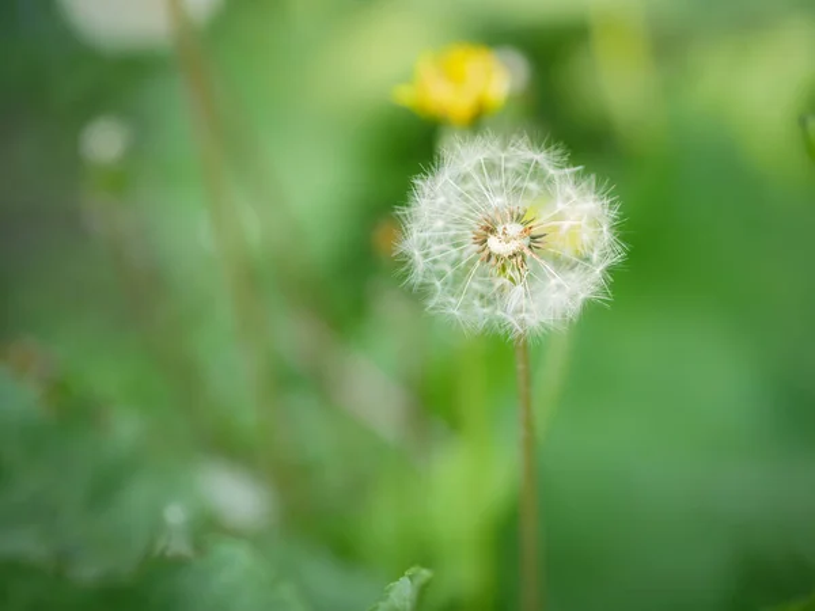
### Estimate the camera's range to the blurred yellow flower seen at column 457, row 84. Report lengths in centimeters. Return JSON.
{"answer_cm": 37.2}

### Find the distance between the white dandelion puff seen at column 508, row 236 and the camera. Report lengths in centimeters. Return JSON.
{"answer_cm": 29.1}

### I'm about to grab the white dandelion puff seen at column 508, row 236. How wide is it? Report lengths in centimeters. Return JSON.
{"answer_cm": 4.8}

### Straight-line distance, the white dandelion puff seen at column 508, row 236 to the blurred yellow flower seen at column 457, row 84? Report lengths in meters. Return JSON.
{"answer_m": 0.093}

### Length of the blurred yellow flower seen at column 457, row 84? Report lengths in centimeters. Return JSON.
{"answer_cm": 3.1}

